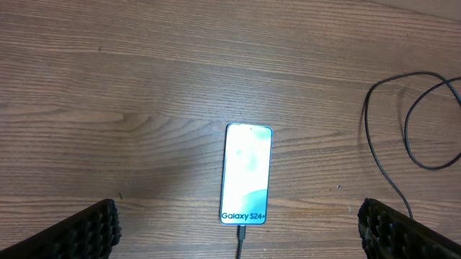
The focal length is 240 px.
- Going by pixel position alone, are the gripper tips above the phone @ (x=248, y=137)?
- No
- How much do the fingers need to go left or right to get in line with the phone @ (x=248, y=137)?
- Right by 2.8 centimeters
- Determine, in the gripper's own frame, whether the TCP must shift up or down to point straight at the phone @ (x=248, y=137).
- Down
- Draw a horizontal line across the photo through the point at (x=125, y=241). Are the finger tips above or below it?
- Above
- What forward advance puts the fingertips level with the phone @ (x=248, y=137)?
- 26.0 centimeters
